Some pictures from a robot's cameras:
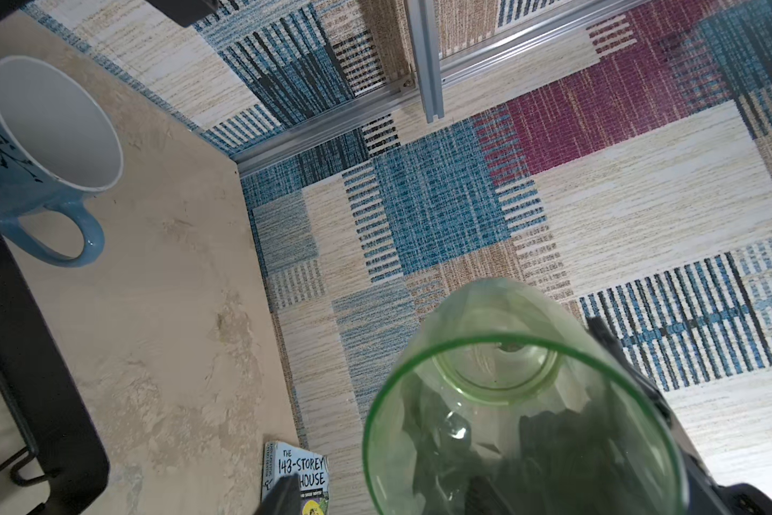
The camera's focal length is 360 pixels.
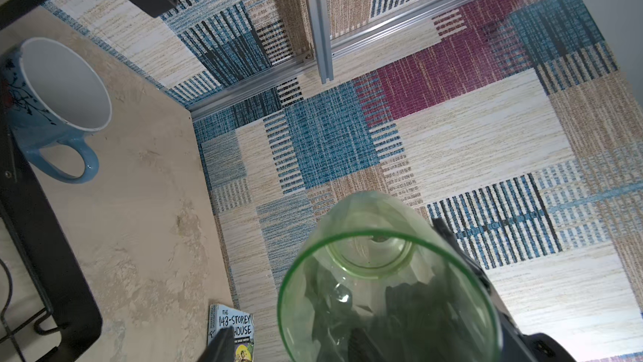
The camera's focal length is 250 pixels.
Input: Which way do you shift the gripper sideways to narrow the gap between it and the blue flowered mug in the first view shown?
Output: left
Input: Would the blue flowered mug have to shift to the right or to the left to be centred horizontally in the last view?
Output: right
